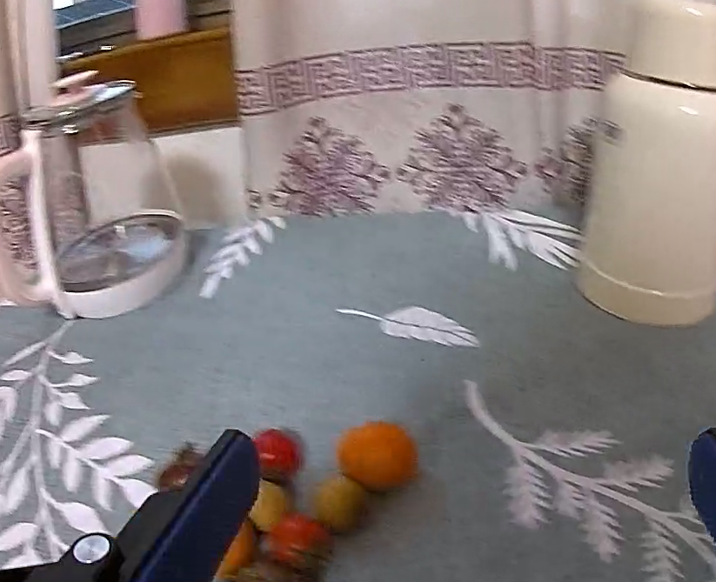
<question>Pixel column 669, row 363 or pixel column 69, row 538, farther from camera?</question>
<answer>pixel column 669, row 363</answer>
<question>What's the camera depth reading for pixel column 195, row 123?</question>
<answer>24.6 inches</answer>
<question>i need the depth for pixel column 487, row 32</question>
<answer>19.8 inches</answer>
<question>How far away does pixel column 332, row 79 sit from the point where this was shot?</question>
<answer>22.0 inches</answer>
